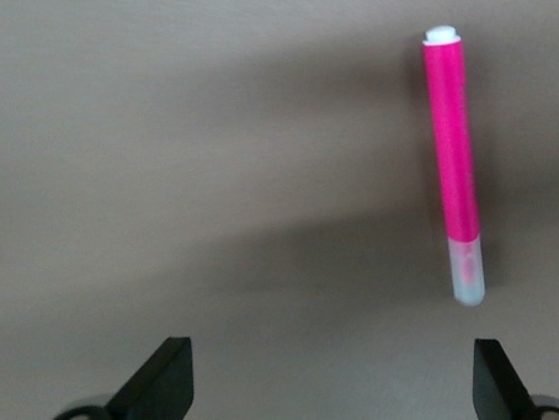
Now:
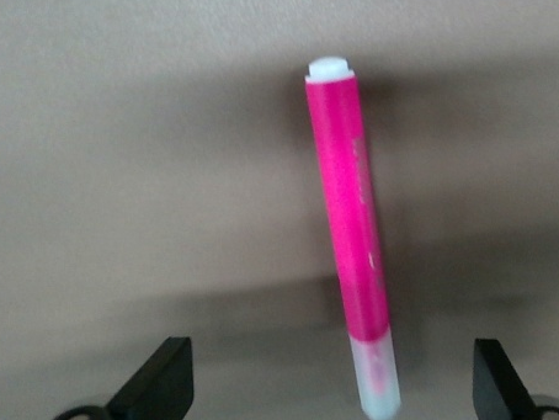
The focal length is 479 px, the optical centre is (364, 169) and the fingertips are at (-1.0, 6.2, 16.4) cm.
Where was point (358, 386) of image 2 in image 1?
[453, 277]
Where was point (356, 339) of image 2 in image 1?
[453, 240]
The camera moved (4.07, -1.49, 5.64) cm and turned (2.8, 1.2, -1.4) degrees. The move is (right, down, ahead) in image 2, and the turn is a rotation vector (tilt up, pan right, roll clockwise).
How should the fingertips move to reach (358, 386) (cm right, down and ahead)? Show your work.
Same point in image 1: (453, 277)
Lens distortion: small
With the camera's turn undone = (453, 277) rotated by (-2.8, -1.2, 1.4) degrees = (441, 304)
Disparity in x = 441 - 358 = 83 px
Pixels from centre = 441 - 364 = 77 px
Depth = (focal length · move right - pixels from centre · move ahead) / disparity = (479 · 4.07 - 77 · 5.64) / 83 = (1949.53 - 434.28) / 83 = 1515.25 / 83 = 18.3 cm
Right of the camera = (x - centre x) · depth / focal length = (358 - 364) · 18.3 / 479 = -0.2 cm
Down from the camera = (y - centre y) · depth / focal length = (386 - 169) · 18.3 / 479 = 8.3 cm
Offset = (right, down, depth) - fingertips = (-0.2, 8.3, 18.3) - (-1.0, 6.2, 16.4) = (0.8, 2.1, 1.9) cm
Between the fingers? no
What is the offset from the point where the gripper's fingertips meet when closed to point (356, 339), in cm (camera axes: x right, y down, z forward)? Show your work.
Same point in image 1: (453, 240)
Lens distortion: small
With the camera's turn undone = (453, 240) rotated by (-2.8, -1.2, 1.4) degrees = (441, 266)
Disparity in x = 441 - 356 = 85 px
Pixels from centre = 441 - 364 = 77 px
Depth = (focal length · move right - pixels from centre · move ahead) / disparity = (479 · 4.07 - 77 · 5.64) / 85 = (1949.53 - 434.28) / 85 = 1515.25 / 85 = 17.8 cm
Right of the camera = (x - centre x) · depth / focal length = (356 - 364) · 17.8 / 479 = -0.3 cm
Down from the camera = (y - centre y) · depth / focal length = (339 - 169) · 17.8 / 479 = 6.3 cm
Offset = (right, down, depth) - fingertips = (-0.3, 6.3, 17.8) - (-1.0, 6.2, 16.4) = (0.7, 0.1, 1.4) cm
Between the fingers? maybe
